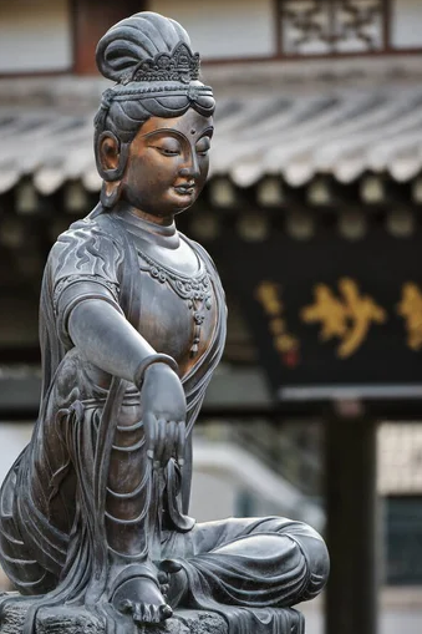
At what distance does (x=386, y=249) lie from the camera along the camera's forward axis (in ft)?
43.1

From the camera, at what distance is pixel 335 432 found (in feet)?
46.6

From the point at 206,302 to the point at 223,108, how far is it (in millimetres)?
6483

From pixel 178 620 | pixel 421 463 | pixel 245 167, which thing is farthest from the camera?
pixel 421 463

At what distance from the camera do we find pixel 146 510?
266 inches

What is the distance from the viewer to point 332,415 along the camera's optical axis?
13.9 meters

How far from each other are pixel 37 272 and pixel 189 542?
6.52 meters

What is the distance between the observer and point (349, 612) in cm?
1407

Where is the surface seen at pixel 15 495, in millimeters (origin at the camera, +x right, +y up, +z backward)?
(-450, -410, -7007)

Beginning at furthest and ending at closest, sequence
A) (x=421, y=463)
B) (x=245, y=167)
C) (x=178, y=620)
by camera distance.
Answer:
(x=421, y=463), (x=245, y=167), (x=178, y=620)

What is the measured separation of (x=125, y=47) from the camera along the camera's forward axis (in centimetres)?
689

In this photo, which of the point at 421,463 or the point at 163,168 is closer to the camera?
the point at 163,168

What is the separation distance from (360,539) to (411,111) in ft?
7.08

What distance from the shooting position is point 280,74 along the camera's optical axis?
13.7 m

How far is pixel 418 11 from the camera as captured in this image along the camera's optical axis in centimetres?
1356

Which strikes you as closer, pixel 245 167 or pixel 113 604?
pixel 113 604

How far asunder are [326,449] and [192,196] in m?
7.40

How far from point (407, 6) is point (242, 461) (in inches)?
553

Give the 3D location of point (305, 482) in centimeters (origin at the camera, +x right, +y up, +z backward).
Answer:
(88, -154, -2827)

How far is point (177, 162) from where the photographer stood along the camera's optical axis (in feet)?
22.6

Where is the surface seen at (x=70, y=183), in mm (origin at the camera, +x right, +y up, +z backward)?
(-570, 540, -12333)

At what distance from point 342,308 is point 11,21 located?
6.85ft

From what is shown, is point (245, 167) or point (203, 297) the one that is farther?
point (245, 167)
